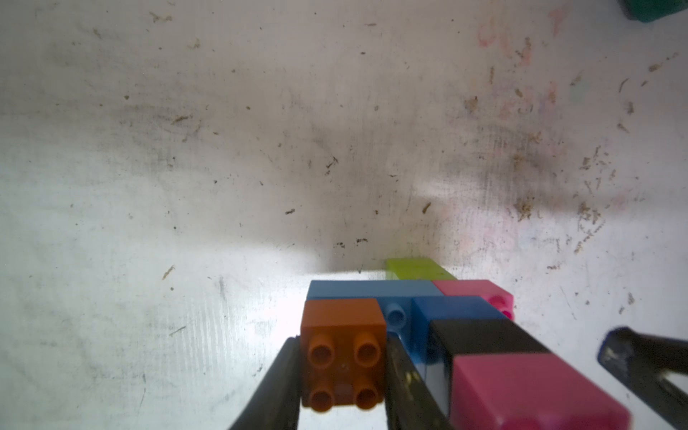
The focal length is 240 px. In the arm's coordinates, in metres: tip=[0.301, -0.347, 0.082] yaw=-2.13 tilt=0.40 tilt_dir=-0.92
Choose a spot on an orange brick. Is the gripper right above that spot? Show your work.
Orange brick: pixel (342, 324)
Going straight down, the gripper lands at: (342, 350)
Offset right in the image ≈ 0.000 m
Offset up in the image ≈ 0.014 m
Image right, in the arm's axes = (cos(yaw), sin(yaw)) = (cos(-2.13), sin(-2.13)) = (-0.531, -0.848)
Image up, in the arm's axes = (-sin(yaw), cos(yaw)) = (0.848, -0.531)
Move = offset right × image right + offset up × image up = 0.000 × (-0.531, -0.848) + 0.014 × (0.848, -0.531) = (0.012, -0.007) m
New position = tip + move = (0.301, -0.347) + (0.012, -0.007) = (0.313, -0.354) m
Length of the move = √(0.012² + (-0.007)²) = 0.014 m
Lined up (within 0.02 m)? 0.014 < 0.02, so yes
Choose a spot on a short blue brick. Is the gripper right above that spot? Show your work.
Short blue brick: pixel (397, 300)
Going straight down, the gripper lands at: (342, 350)
Offset right in the image ≈ 0.031 m
Offset up in the image ≈ 0.010 m
Image right, in the arm's axes = (cos(yaw), sin(yaw)) = (cos(-2.13), sin(-2.13)) = (-0.531, -0.848)
Image up, in the arm's axes = (-sin(yaw), cos(yaw)) = (0.848, -0.531)
Move = offset right × image right + offset up × image up = 0.031 × (-0.531, -0.848) + 0.010 × (0.848, -0.531) = (-0.008, -0.032) m
New position = tip + move = (0.301, -0.347) + (-0.008, -0.032) = (0.293, -0.379) m
Length of the move = √((-0.008)² + (-0.032)²) = 0.033 m
Lined up (within 0.02 m)? 0.033 ≥ 0.02, so no
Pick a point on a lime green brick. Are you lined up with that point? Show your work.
Lime green brick: pixel (407, 269)
Going straight down, the gripper lands at: (342, 350)
Offset right in the image ≈ 0.051 m
Offset up in the image ≈ 0.012 m
Image right, in the arm's axes = (cos(yaw), sin(yaw)) = (cos(-2.13), sin(-2.13)) = (-0.531, -0.848)
Image up, in the arm's axes = (-sin(yaw), cos(yaw)) = (0.848, -0.531)
Move = offset right × image right + offset up × image up = 0.051 × (-0.531, -0.848) + 0.012 × (0.848, -0.531) = (-0.017, -0.050) m
New position = tip + move = (0.301, -0.347) + (-0.017, -0.050) = (0.284, -0.397) m
Length of the move = √((-0.017)² + (-0.050)²) = 0.053 m
Lined up (within 0.02 m)? 0.053 ≥ 0.02, so no
